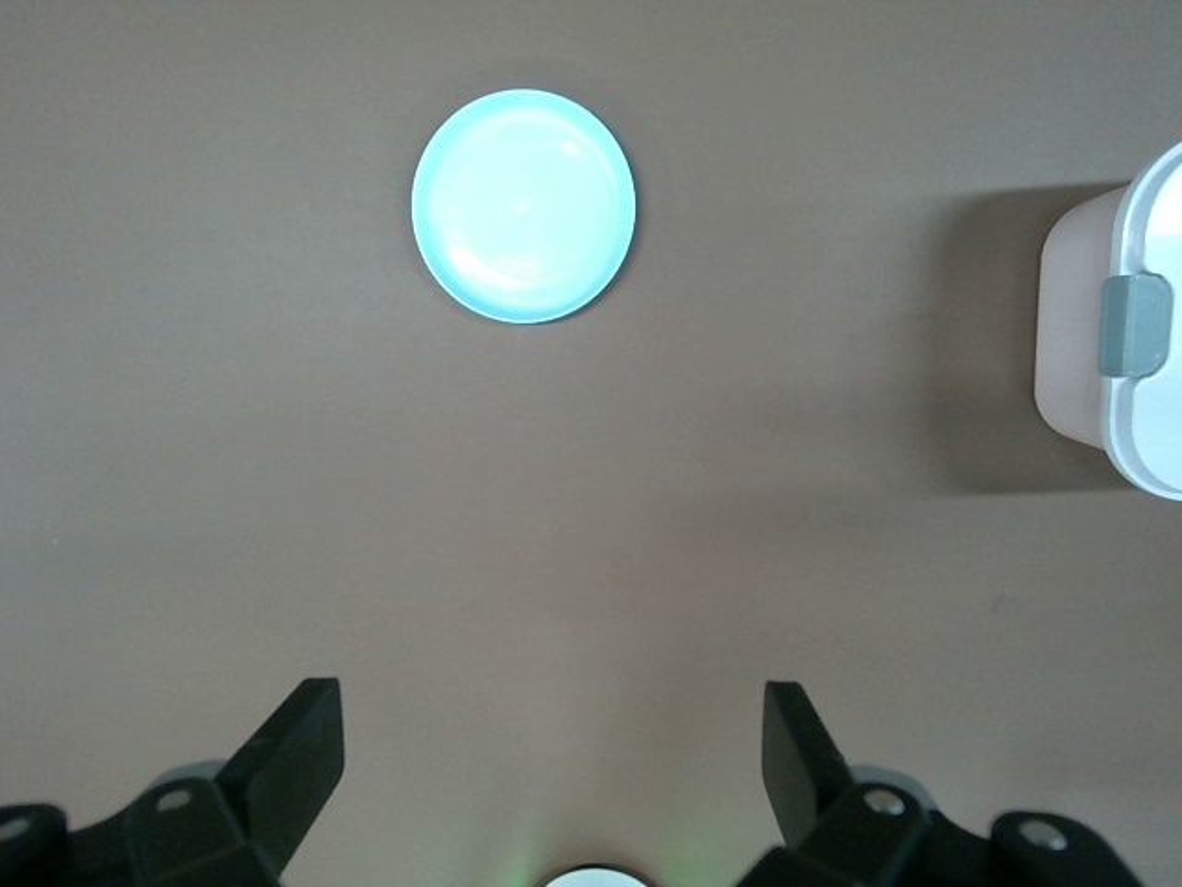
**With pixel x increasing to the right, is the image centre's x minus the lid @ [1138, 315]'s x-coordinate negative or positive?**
Negative

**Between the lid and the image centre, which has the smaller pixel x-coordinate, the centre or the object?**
The centre

